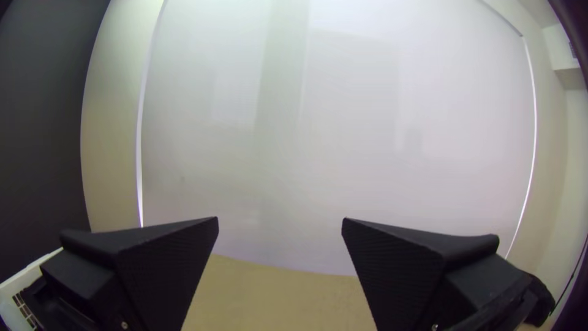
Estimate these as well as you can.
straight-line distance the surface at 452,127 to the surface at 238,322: 84.8 centimetres
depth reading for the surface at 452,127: 54.2 centimetres
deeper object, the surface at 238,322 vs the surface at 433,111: The surface at 433,111
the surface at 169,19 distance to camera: 61.4 centimetres
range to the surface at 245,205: 67.2 centimetres
